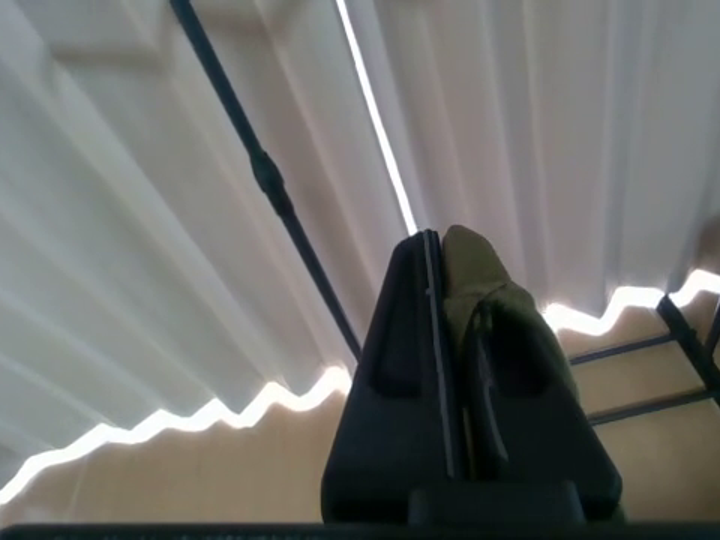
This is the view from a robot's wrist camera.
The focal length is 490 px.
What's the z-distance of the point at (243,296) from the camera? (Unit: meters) approximately 1.063 meters
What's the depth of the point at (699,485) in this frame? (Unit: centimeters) approximately 92.4 centimeters
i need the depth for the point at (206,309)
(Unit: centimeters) approximately 114.7 centimeters
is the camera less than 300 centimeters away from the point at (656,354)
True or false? true
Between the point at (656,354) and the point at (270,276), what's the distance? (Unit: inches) approximately 36.7 inches
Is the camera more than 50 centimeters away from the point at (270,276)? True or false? true
